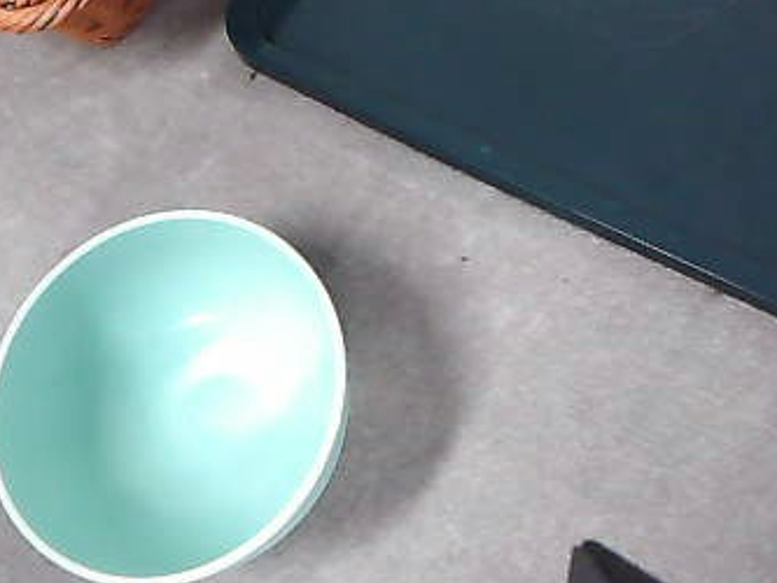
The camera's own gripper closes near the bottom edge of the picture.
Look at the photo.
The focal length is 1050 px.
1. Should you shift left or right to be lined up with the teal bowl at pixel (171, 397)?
Left
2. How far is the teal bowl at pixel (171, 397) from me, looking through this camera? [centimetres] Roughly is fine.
About 38 cm
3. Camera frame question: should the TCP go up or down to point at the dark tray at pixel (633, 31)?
Up
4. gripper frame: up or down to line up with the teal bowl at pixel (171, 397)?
Down
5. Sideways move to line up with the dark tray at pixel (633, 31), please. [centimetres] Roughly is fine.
13 cm to the right
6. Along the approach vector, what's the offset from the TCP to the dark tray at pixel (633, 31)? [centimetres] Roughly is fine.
About 27 cm
